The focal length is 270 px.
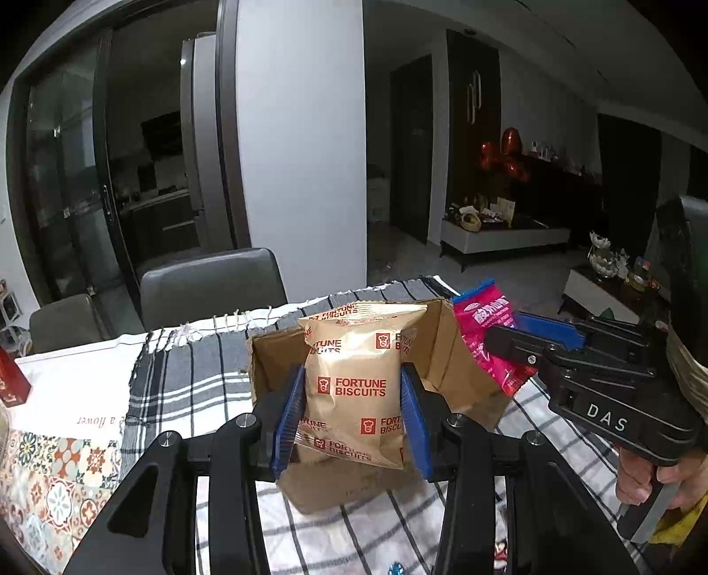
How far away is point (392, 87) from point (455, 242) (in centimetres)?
212.3

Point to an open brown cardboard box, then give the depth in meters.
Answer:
(447,354), 0.334 meters

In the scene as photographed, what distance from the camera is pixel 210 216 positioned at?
1.284m

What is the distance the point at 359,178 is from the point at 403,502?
1.309 m

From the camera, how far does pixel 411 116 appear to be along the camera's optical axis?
7.958 ft

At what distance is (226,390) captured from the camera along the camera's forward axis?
1.265 ft

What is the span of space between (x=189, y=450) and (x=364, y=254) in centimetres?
146.4

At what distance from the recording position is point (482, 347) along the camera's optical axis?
15.8cm

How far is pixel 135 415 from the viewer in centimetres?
31.7

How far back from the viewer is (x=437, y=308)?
322mm

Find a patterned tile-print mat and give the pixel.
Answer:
(48,477)

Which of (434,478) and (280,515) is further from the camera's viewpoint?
(280,515)

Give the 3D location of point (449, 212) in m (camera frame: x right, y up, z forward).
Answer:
(0.921, 0.826, 2.335)

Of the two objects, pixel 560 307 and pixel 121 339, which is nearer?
pixel 121 339

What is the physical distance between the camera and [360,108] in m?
1.054

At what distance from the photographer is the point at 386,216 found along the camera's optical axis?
351.0cm

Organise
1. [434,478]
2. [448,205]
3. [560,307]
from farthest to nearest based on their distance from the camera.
1. [448,205]
2. [560,307]
3. [434,478]

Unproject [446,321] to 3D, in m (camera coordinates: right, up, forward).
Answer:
(0.118, -0.025, 0.321)

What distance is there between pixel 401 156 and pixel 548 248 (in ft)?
7.143
